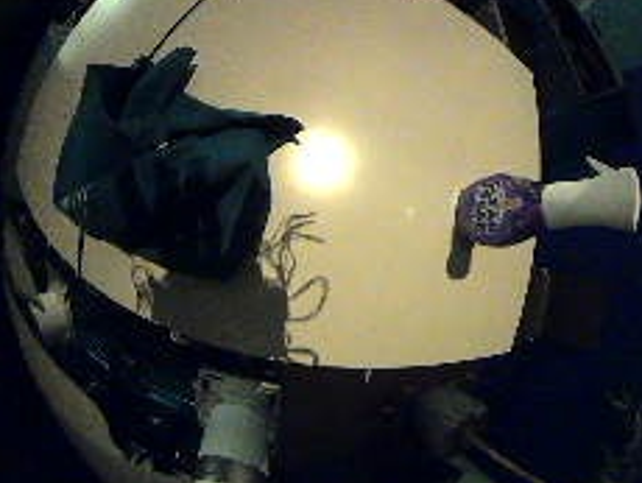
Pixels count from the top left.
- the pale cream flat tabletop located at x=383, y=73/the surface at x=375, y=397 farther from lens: The surface at x=375, y=397
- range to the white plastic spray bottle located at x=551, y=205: 5 in
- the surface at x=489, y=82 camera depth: 11 in
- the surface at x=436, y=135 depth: 11 in
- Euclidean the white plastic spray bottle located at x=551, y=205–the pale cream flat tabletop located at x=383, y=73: 12 in
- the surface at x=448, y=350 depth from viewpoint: 11 in
